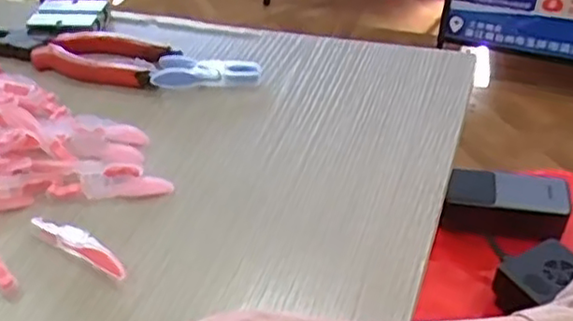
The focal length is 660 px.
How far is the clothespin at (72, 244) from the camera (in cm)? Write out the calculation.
Opposite edges: (31, 218), (124, 269)
Physical size ≈ 6.0 cm
Size in the image = √((124 − 31)² + (269 − 218)²) = 106 px
Distance = focal length × physical size ÷ size in the image = 660 × 6.0 ÷ 106 = 37.4 cm
